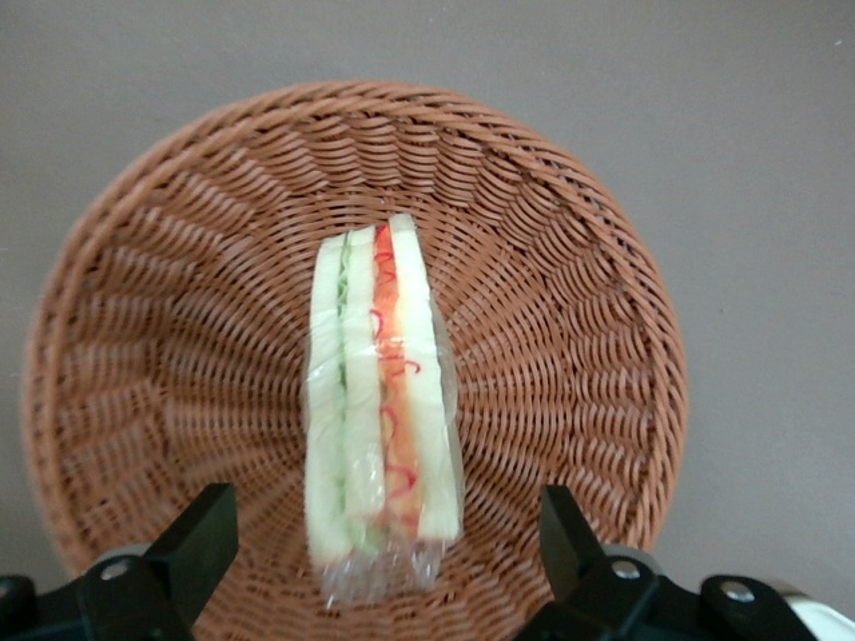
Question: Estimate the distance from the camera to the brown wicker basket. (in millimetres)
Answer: 263

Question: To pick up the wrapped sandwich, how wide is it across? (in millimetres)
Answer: 51

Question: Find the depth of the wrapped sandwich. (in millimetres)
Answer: 163

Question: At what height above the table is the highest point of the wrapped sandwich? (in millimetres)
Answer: 126

